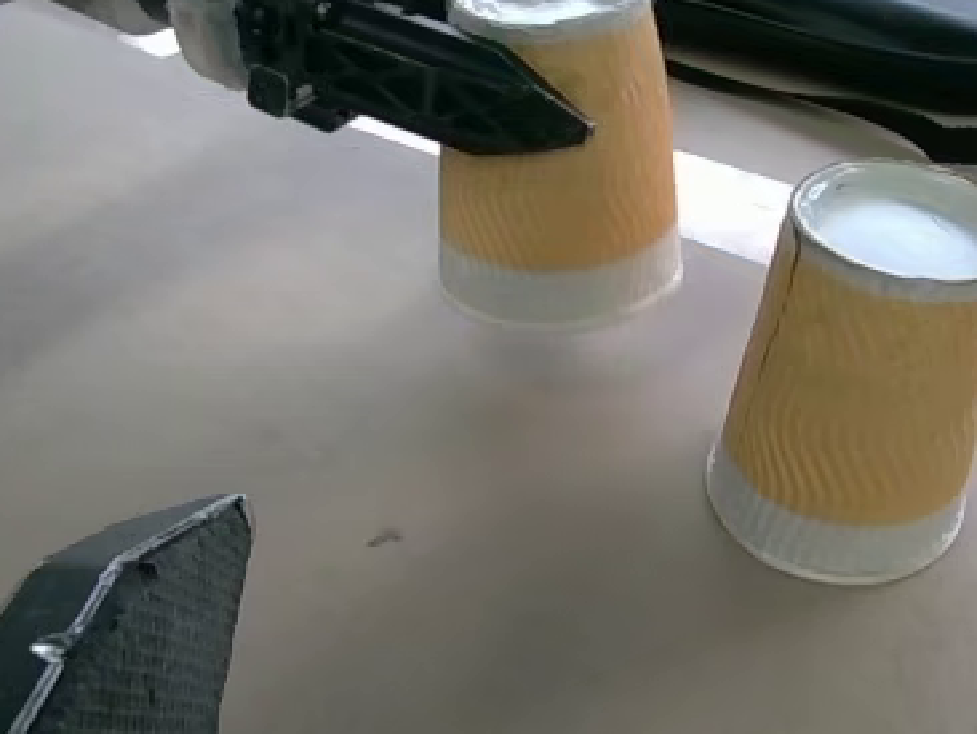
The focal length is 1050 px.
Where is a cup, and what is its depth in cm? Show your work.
Location: (844, 449)
Endpoints: (814, 577), (913, 164)
Size in the image = √((913 - 814)² + (577 - 164)²) = 425 px
Real size ≈ 10.5 cm
Depth = focal length × real size / size in the image = 1050 × 10.5 / 425 = 25.9 cm
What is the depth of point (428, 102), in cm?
28.5
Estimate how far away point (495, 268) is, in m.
0.317
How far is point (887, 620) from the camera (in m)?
0.249
